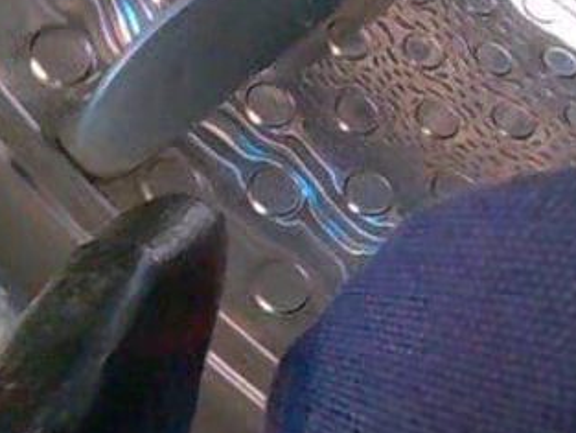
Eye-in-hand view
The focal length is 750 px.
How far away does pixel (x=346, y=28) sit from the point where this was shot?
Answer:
15.0 inches from the camera.
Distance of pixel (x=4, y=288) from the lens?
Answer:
Somewhere near 8.4 inches.
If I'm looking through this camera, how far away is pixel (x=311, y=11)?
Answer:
Roughly 13.3 inches.
